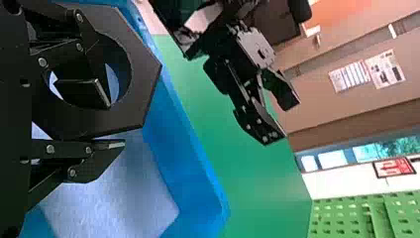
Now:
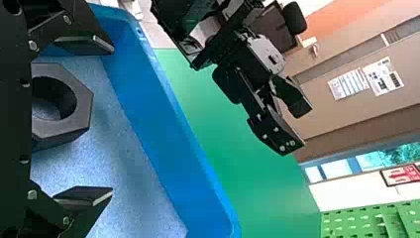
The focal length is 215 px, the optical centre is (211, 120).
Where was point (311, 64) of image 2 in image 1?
[314, 55]
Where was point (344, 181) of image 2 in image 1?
[337, 172]
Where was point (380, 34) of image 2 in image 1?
[388, 25]
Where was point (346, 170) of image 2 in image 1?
[341, 160]
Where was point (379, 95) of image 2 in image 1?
[380, 88]
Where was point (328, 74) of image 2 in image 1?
[330, 66]
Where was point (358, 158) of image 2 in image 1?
[354, 149]
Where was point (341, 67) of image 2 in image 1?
[343, 59]
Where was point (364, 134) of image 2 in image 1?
[361, 126]
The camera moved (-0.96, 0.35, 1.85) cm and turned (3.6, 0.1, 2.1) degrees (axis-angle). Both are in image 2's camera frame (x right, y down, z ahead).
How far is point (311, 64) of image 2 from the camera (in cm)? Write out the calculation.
Match in image 1: (314, 55)
Lens distortion: small
With the camera's turn undone = (314, 55) rotated by (-3.6, -0.1, -2.1) degrees = (310, 66)
Parallax in y = 66 - 64 = 2 px, too small to triangulate
Depth ≈ 223.1 cm
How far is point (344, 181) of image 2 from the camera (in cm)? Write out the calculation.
Match in image 1: (337, 172)
Lens distortion: small
With the camera's turn undone = (337, 172) rotated by (-3.6, -0.1, -2.1) degrees = (341, 182)
Parallax in x = 341 - 344 = -3 px, too small to triangulate
Depth ≈ 136.5 cm
